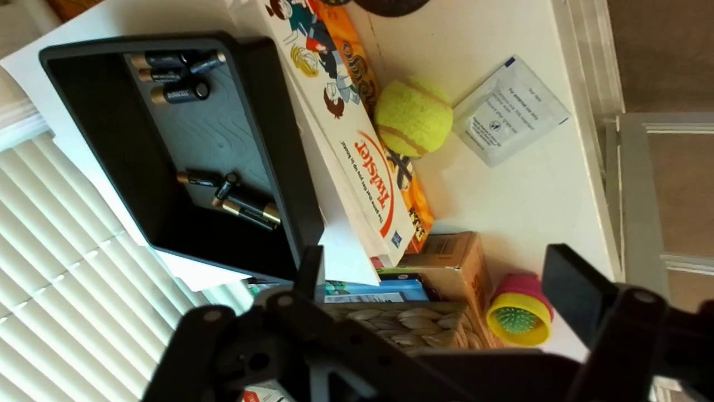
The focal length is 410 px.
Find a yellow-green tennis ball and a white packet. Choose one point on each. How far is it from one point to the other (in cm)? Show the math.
Yellow-green tennis ball: at (413, 110), depth ≈ 29.9 cm
White packet: at (511, 110), depth ≈ 32.0 cm
Difference across the image ≈ 8.0 cm
Depth difference = 32.0 - 29.9 = 2.1 cm
Total distance = √(difference across the image² + depth difference²) = √(8.0² + 2.1²) = 8.3 cm
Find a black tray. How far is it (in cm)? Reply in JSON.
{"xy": [229, 133], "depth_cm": 29.2}
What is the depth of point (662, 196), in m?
1.35
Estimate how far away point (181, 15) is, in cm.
25.5
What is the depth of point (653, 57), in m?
1.15
